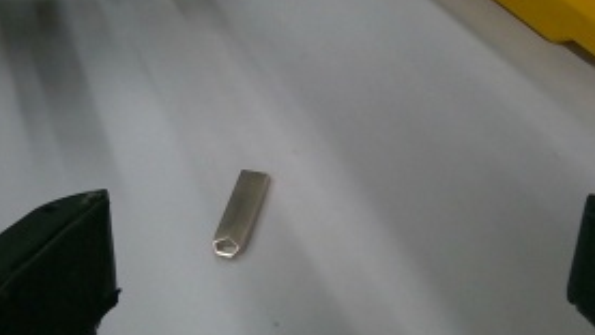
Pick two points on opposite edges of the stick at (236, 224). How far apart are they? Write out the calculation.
True size ≈ 3.7 cm
Edge pixels: (224, 256), (258, 172)
Size in the image = √((258 - 224)² + (256 - 172)²) = 91 px
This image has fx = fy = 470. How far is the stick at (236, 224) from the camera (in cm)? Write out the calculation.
Depth = focal length × true size / size in the image = 470 × 3.7 / 91 = 19.1 cm
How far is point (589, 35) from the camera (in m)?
0.20
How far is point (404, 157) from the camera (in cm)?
19.5
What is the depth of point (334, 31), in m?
0.24
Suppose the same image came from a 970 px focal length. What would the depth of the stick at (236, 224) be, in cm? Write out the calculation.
Depth = focal length × true size / size in the image = 970 × 3.7 / 91 = 39.4 cm
